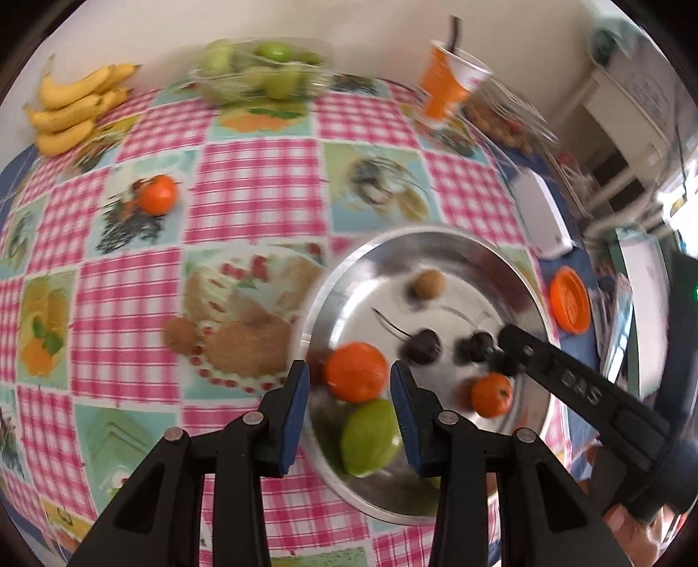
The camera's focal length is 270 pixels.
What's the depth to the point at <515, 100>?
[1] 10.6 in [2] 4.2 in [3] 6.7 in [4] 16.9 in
1
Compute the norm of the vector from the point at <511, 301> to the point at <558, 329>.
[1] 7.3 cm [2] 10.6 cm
2
